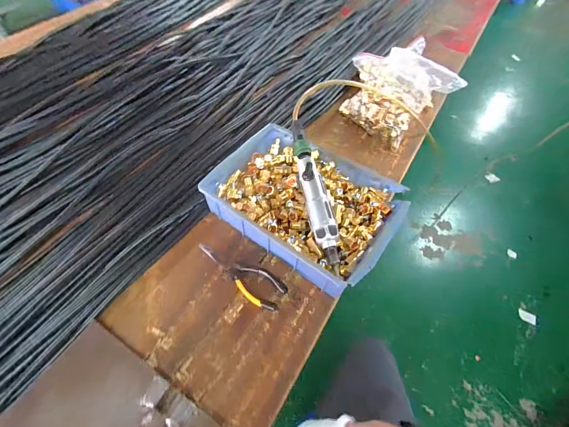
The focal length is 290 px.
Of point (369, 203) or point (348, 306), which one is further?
point (348, 306)

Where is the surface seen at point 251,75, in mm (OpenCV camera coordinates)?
(-86, -367, 769)

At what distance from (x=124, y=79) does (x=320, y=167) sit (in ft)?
1.87

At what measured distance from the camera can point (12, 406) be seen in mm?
379

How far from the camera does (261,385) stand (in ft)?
1.36

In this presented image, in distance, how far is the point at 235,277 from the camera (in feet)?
1.55

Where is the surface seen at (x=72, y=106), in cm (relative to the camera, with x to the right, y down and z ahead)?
(-49.5, -25.0, 68.4)

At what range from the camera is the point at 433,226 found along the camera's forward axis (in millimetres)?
1447

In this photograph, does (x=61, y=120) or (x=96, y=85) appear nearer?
(x=61, y=120)

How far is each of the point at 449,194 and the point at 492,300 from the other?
1.728ft

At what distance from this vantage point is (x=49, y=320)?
43.1cm

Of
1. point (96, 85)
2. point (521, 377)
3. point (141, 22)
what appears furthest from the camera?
point (521, 377)

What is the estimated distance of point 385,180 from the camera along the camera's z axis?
0.51 m

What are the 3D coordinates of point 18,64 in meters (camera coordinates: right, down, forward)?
(-0.677, -0.380, 0.743)

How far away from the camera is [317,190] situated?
1.531 ft

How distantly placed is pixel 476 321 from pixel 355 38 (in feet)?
3.87

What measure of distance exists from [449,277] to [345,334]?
516mm

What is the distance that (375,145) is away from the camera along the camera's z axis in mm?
663

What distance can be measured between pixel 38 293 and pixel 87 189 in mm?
199

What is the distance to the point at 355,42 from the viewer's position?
35.07 inches

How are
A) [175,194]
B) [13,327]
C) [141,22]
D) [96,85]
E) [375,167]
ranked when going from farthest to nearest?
1. [141,22]
2. [96,85]
3. [375,167]
4. [175,194]
5. [13,327]

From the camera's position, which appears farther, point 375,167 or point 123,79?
point 123,79

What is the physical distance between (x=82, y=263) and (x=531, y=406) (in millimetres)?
1470
